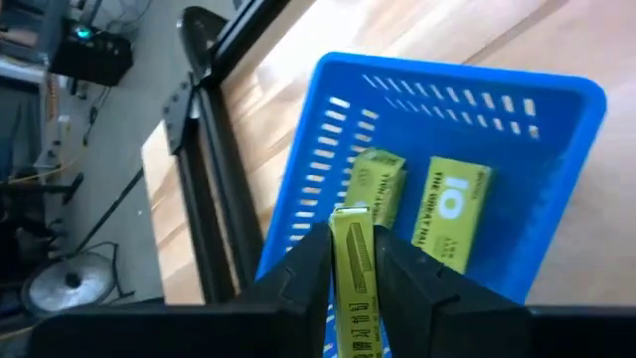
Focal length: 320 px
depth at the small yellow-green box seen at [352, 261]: 9.2 centimeters
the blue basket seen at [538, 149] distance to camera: 14.0 centimeters
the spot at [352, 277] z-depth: 9.1 centimeters
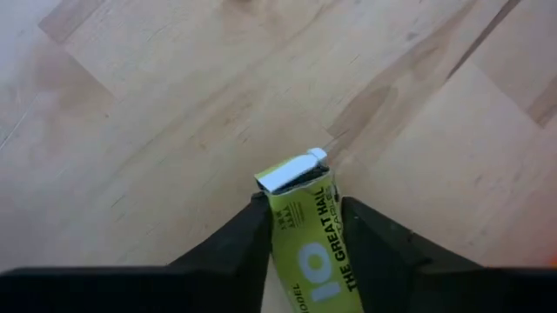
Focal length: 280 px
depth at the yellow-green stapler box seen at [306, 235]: 9.3 centimeters
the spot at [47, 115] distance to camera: 10.3 centimeters
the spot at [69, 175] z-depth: 10.3 centimeters
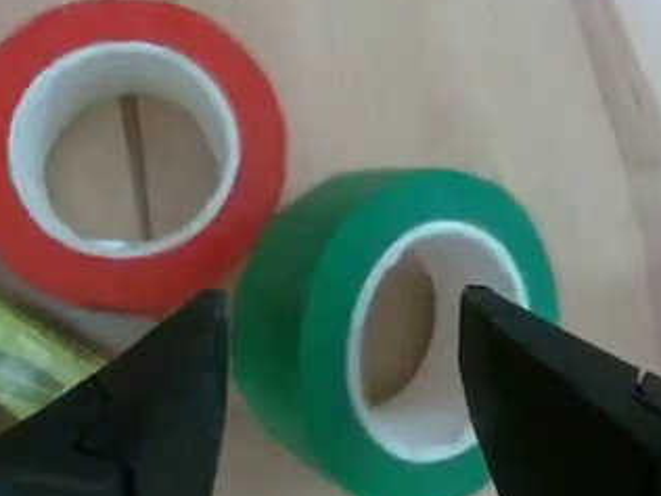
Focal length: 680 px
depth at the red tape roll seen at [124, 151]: 14.9 centimeters
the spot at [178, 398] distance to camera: 7.3 centimeters
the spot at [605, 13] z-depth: 18.2 centimeters
